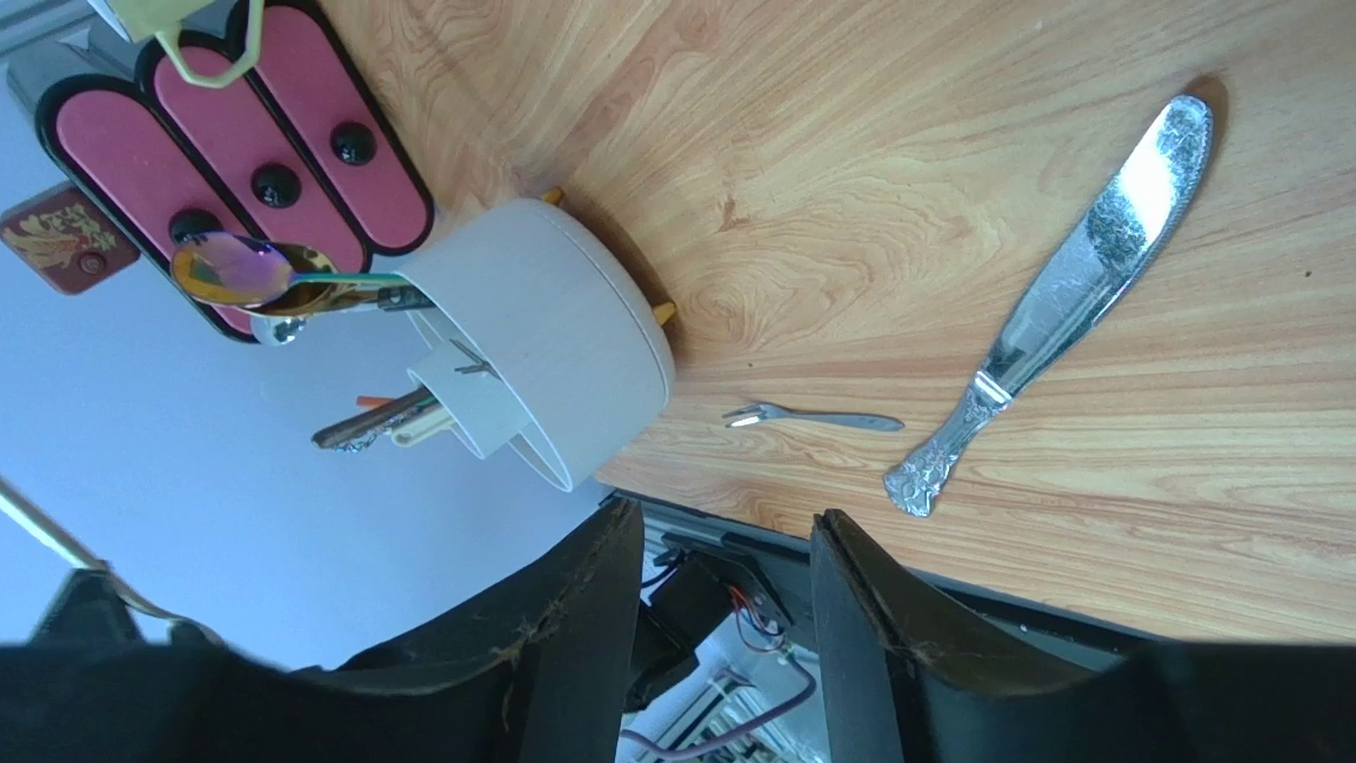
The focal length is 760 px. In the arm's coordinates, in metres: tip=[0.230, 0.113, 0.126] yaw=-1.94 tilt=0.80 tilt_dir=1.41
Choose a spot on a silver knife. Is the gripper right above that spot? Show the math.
Silver knife: pixel (1115, 242)
Where the gripper would land: (1051, 208)
Offset right in the image ≈ 0.019 m
Offset up in the image ≈ 0.004 m
Image right, in the arm's axes = (cos(yaw), sin(yaw)) = (cos(-1.94), sin(-1.94)) = (-0.361, -0.933)
Image up, in the arm's axes = (-sin(yaw), cos(yaw)) = (0.933, -0.361)
Move = offset right · image right + offset up · image up = 0.019 · (-0.361, -0.933) + 0.004 · (0.933, -0.361) = (-0.003, -0.019) m
Goal = tip + move = (0.230, 0.113) + (-0.003, -0.019) = (0.227, 0.094) m
Length of the move = √((-0.003)² + (-0.019)²) = 0.019 m
Lined up (within 0.02 m)? 0.019 < 0.02, so yes
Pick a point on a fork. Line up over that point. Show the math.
Fork: pixel (754, 413)
Where the gripper would land: (1051, 208)
Offset right in the image ≈ -0.096 m
Offset up in the image ≈ -0.206 m
Image right, in the arm's axes = (cos(yaw), sin(yaw)) = (cos(-1.94), sin(-1.94)) = (-0.361, -0.933)
Image up, in the arm's axes = (-sin(yaw), cos(yaw)) = (0.933, -0.361)
Move = offset right · image right + offset up · image up = -0.096 · (-0.361, -0.933) + (-0.206) · (0.933, -0.361) = (-0.158, 0.164) m
Goal = tip + move = (0.230, 0.113) + (-0.158, 0.164) = (0.072, 0.277) m
Length of the move = √((-0.158)² + 0.164²) = 0.228 m
Already lined up (within 0.02 m)? 0.228 ≥ 0.02, so no
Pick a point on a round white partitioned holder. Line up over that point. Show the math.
Round white partitioned holder: pixel (534, 295)
Where the gripper would land: (1051, 208)
Offset right in the image ≈ -0.184 m
Offset up in the image ≈ -0.136 m
Image right, in the arm's axes = (cos(yaw), sin(yaw)) = (cos(-1.94), sin(-1.94)) = (-0.361, -0.933)
Image up, in the arm's axes = (-sin(yaw), cos(yaw)) = (0.933, -0.361)
Move = offset right · image right + offset up · image up = -0.184 · (-0.361, -0.933) + (-0.136) · (0.933, -0.361) = (-0.060, 0.221) m
Goal = tip + move = (0.230, 0.113) + (-0.060, 0.221) = (0.170, 0.334) m
Length of the move = √((-0.060)² + 0.221²) = 0.229 m
Already lined up (within 0.02 m)? 0.229 ≥ 0.02, so no
